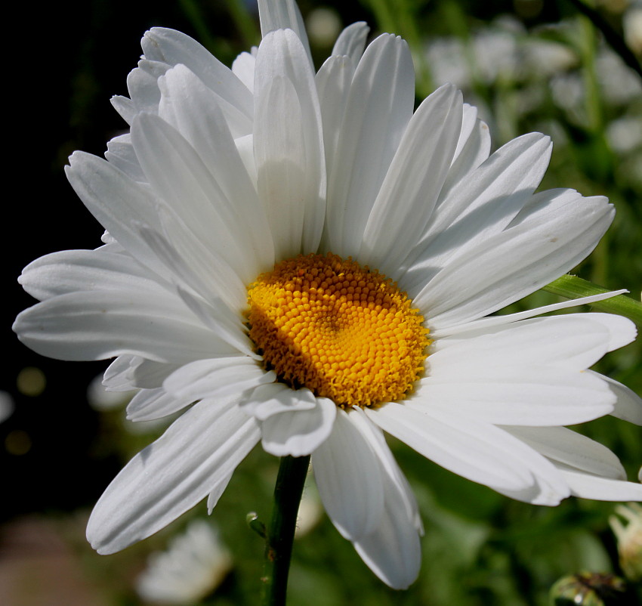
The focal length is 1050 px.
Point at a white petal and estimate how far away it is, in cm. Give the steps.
Pixel: (290, 146)
Edge pixels: (279, 32), (297, 252)
Size in the image = sqrt((297 - 279)**2 + (252 - 32)**2) = 221 px
True size ~ 2.9 cm
Distance from the camera = focal length * true size / size in the image = 1050 * 2.9 / 221 = 13.8 cm
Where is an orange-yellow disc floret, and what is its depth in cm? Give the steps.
Pixel: (337, 330)
Edge pixels: (248, 288), (421, 371)
Size in the image = sqrt((421 - 248)**2 + (371 - 288)**2) = 192 px
True size ~ 2.6 cm
Distance from the camera = focal length * true size / size in the image = 1050 * 2.6 / 192 = 14.2 cm
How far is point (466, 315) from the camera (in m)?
0.14
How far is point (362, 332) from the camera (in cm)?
14.6
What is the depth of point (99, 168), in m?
0.12
